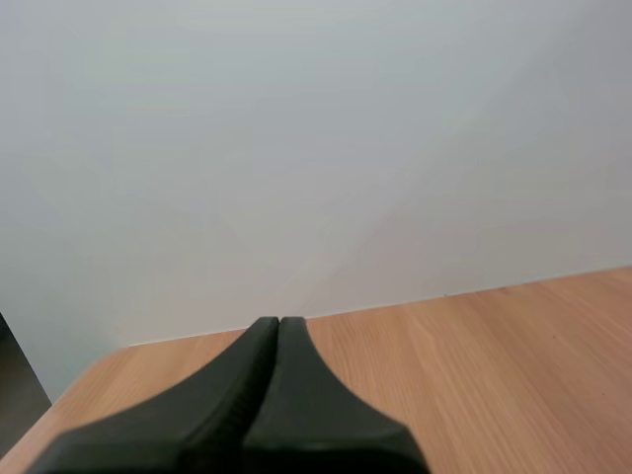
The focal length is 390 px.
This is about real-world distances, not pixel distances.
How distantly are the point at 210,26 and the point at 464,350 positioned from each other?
0.423 meters

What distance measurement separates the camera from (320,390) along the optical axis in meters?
0.071

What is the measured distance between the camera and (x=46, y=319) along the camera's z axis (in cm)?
51.7

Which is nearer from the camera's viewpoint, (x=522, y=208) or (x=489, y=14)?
(x=489, y=14)

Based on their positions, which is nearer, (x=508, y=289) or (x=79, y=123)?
(x=79, y=123)

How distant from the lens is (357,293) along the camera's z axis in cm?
50.3

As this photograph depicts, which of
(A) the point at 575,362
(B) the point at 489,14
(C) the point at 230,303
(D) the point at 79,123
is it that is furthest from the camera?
(C) the point at 230,303

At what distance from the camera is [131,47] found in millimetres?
400

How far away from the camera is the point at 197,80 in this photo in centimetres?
41.3

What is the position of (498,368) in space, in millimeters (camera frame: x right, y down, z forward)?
(164, 124, 356)

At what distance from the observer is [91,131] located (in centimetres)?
43.1

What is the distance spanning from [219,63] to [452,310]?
38.6 centimetres

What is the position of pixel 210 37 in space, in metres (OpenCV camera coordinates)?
(-0.117, -0.208, 0.397)

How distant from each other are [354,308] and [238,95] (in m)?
0.298

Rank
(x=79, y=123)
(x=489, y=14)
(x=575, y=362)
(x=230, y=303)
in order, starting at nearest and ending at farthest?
(x=575, y=362) → (x=489, y=14) → (x=79, y=123) → (x=230, y=303)

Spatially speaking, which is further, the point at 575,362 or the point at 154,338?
the point at 154,338

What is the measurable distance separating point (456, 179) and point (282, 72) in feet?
0.761

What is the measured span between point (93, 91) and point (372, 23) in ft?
1.015

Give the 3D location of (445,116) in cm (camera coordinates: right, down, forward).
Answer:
(13.8, -13.5, 42.8)

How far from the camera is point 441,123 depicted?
43.1cm

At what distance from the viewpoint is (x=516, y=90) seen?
41.9 cm

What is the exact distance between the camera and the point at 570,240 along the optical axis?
47.8cm

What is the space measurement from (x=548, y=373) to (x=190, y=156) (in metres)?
0.426
